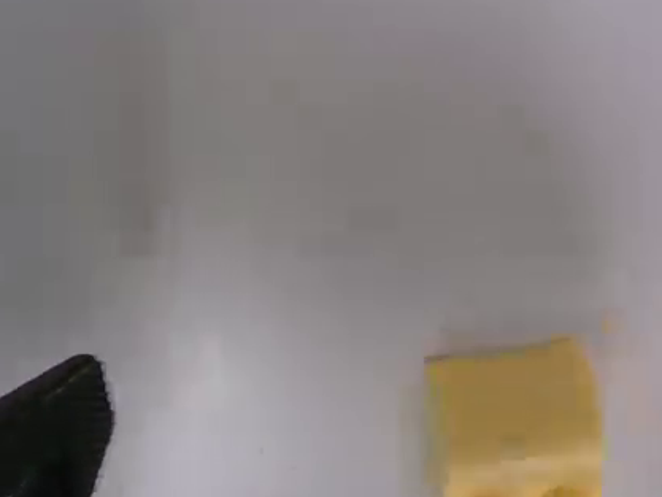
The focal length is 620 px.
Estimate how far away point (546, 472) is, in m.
0.120
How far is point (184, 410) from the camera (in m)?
0.132
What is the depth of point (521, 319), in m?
0.129
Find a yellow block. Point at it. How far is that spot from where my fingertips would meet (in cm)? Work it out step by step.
Where the fingertips would meet: pixel (389, 386), depth ≈ 9.5 cm
Yellow block: pixel (516, 413), depth ≈ 12.2 cm
Forward = object depth - fingertip depth = 12.2 - 9.5 = 2.7 cm
Right of the fingertips ≈ 2.5 cm
Down from the fingertips ≈ 1.5 cm
Total distance = √(forward² + right² + down²) = √(2.7² + 2.5² + 1.5²) = 4.0 cm
